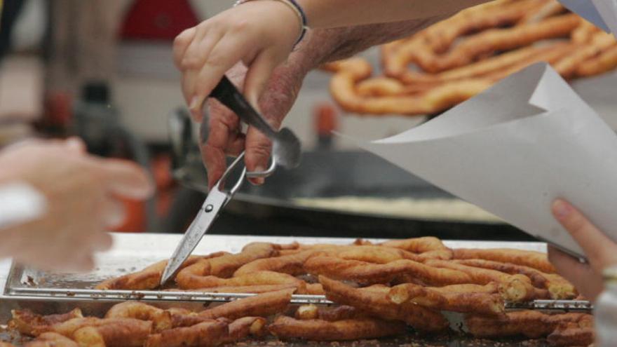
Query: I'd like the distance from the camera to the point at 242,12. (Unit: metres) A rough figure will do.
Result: About 1.35m
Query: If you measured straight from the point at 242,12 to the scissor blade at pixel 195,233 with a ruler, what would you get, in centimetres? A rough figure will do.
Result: About 29cm
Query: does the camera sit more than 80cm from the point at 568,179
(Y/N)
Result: Y
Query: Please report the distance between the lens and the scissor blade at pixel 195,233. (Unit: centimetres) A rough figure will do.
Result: About 155cm
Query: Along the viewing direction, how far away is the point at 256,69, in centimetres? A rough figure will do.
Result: About 137cm
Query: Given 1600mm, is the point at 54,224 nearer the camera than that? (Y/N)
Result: Y
